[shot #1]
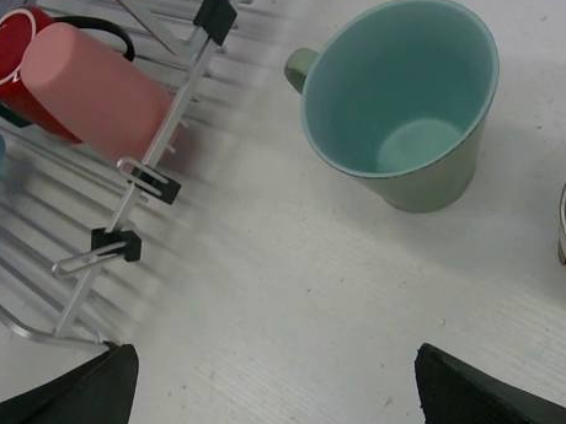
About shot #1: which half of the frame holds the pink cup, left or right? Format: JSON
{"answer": "left"}
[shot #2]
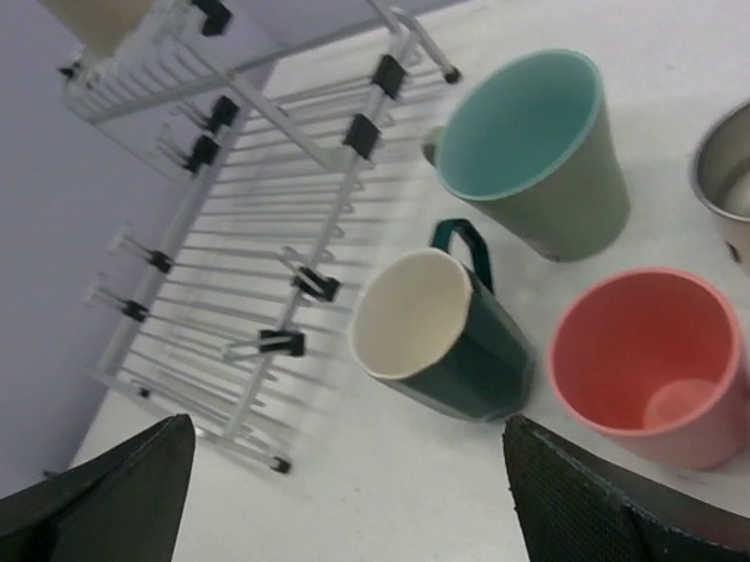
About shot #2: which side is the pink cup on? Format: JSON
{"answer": "right"}
